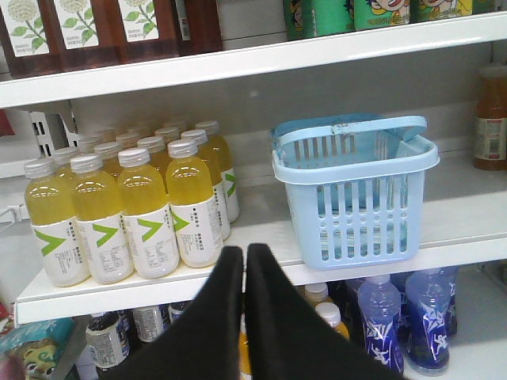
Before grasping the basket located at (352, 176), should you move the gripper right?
Yes.
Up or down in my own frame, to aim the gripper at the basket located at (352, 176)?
The gripper should go down.
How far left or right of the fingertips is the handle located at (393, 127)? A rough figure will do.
It comes to 18 cm to the right.
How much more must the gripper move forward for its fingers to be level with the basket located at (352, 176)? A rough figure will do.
Looks like 31 cm.
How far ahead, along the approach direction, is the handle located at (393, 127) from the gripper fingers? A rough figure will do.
Approx. 34 cm.
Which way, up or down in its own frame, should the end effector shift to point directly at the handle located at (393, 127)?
It's down.
